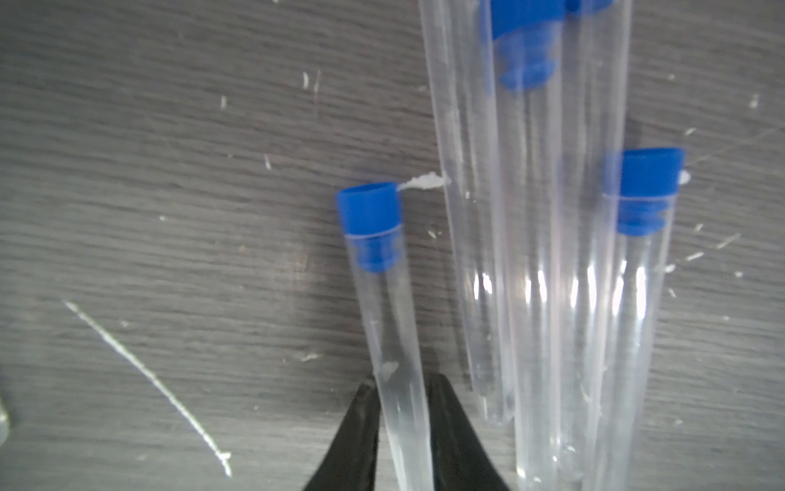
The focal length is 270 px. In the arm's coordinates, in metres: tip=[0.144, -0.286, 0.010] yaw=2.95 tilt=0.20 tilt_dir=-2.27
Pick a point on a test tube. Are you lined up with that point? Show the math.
Test tube: at (486, 304)
Going straight down, the gripper lands at: (396, 393)
Offset right in the picture ≈ 0.030 m
Offset up in the picture ≈ 0.031 m
Picture right, in the arm's axes = (cos(yaw), sin(yaw)) = (cos(2.95), sin(2.95)) = (-0.982, 0.190)
Picture up, in the arm's axes = (-sin(yaw), cos(yaw)) = (-0.190, -0.982)
Move = offset right × picture right + offset up × picture up = 0.030 × (-0.982, 0.190) + 0.031 × (-0.190, -0.982) = (-0.035, -0.025) m
New position = tip + move = (0.144, -0.286) + (-0.035, -0.025) = (0.109, -0.311) m
Distance to move = √((-0.035)² + (-0.025)²) = 0.043 m
Lined up (within 0.02 m)? 0.043 ≥ 0.02, so no
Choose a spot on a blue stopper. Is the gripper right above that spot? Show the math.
Blue stopper: at (642, 190)
Going straight down, the gripper lands at: (396, 393)
Offset right in the picture ≈ 0.062 m
Offset up in the picture ≈ 0.067 m
Picture right, in the arm's axes = (cos(yaw), sin(yaw)) = (cos(2.95), sin(2.95)) = (-0.982, 0.190)
Picture up, in the arm's axes = (-sin(yaw), cos(yaw)) = (-0.190, -0.982)
Move = offset right × picture right + offset up × picture up = 0.062 × (-0.982, 0.190) + 0.067 × (-0.190, -0.982) = (-0.074, -0.054) m
New position = tip + move = (0.144, -0.286) + (-0.074, -0.054) = (0.070, -0.340) m
Distance to move = √((-0.074)² + (-0.054)²) = 0.092 m
Lined up (within 0.02 m)? 0.092 ≥ 0.02, so no
